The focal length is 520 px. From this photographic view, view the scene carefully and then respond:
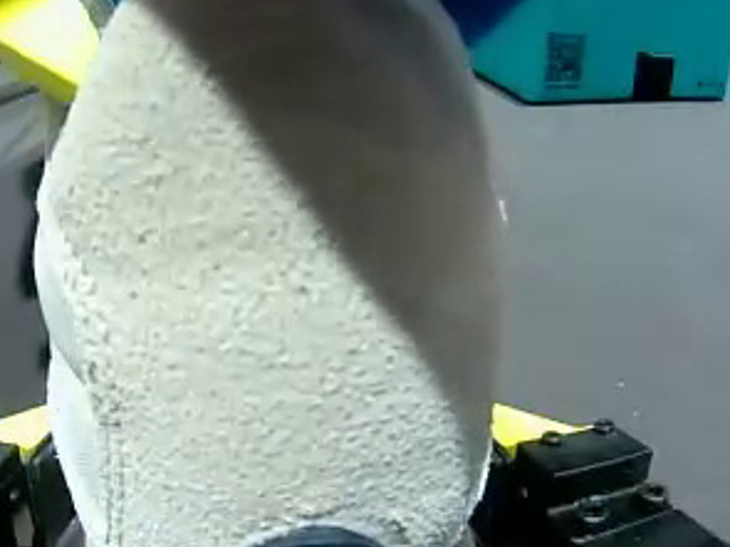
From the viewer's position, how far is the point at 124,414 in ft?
0.179

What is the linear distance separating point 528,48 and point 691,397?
0.328m

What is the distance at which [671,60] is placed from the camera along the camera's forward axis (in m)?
0.427

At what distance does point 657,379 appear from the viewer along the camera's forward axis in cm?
16.6

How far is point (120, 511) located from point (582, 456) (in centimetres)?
7.3

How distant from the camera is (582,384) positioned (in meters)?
0.167

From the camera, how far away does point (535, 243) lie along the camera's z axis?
0.238 meters

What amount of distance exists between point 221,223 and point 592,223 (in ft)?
0.797

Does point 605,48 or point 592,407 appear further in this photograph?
point 605,48

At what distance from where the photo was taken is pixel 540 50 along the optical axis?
38.7cm

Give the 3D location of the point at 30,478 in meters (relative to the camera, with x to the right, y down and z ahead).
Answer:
(-0.056, 0.038, 0.073)

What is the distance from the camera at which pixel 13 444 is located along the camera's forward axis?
0.075 meters

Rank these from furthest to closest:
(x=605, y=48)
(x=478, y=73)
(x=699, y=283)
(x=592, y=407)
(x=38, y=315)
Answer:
(x=478, y=73) > (x=605, y=48) > (x=699, y=283) > (x=38, y=315) > (x=592, y=407)

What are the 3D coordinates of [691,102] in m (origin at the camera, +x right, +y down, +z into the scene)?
(0.361, -0.166, 0.465)

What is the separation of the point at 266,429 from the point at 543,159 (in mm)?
307

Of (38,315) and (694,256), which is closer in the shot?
(38,315)

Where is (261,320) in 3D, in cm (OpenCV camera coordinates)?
(-1.1, 0.5, 5.4)

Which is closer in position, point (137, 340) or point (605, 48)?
point (137, 340)

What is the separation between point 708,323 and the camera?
7.46 inches

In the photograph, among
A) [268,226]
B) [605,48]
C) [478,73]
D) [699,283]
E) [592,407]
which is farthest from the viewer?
[478,73]

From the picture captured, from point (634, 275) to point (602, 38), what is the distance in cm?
28.0

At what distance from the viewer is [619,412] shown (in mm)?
155

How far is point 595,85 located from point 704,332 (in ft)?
1.004
